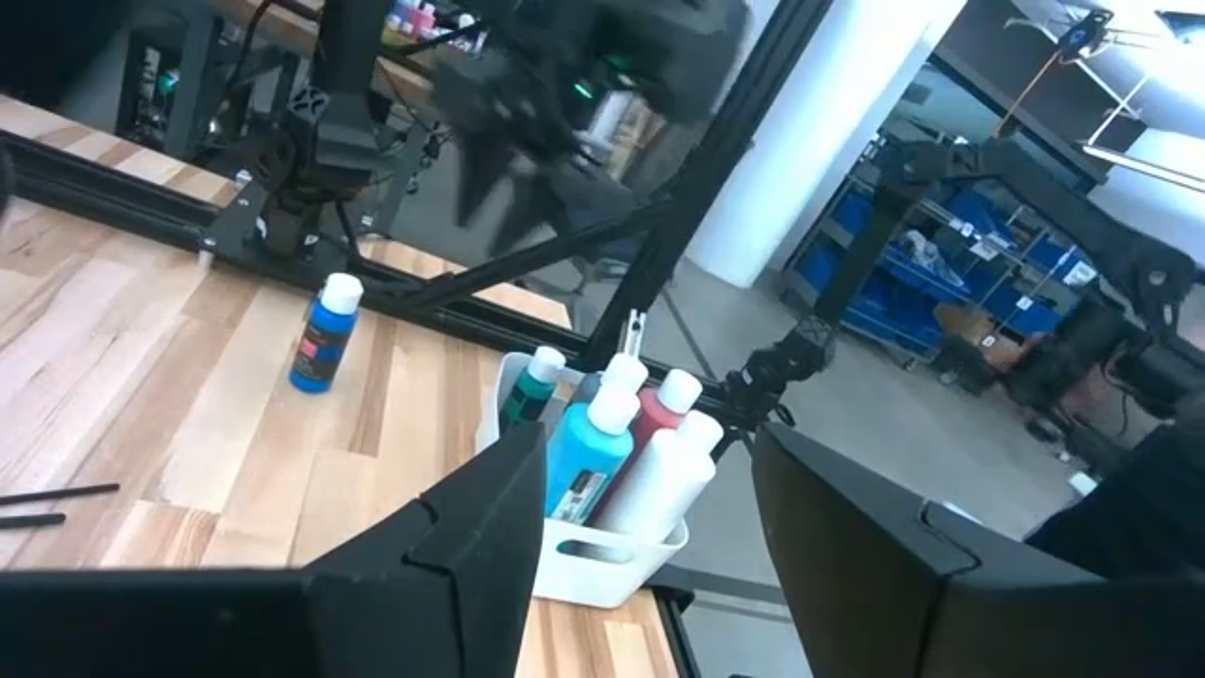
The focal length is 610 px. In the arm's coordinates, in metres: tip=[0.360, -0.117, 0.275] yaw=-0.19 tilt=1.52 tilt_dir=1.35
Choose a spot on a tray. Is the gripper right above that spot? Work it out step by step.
Tray: pixel (607, 577)
Spot straight below the gripper: below the picture
Offset right in the picture ≈ 0.111 m
Offset up in the picture ≈ 0.240 m
Picture right, in the arm's axes = (cos(yaw), sin(yaw)) = (cos(-0.19), sin(-0.19)) = (0.982, -0.189)
Picture up, in the arm's axes = (-sin(yaw), cos(yaw)) = (0.189, 0.982)
Move = offset right × picture right + offset up × picture up = 0.111 × (0.982, -0.189) + 0.240 × (0.189, 0.982) = (0.154, 0.215) m
Goal = tip + move = (0.360, -0.117) + (0.154, 0.215) = (0.514, 0.098) m
Length of the move = √(0.154² + 0.215²) = 0.264 m
Lined up (within 0.02 m)? 0.264 ≥ 0.02, so no
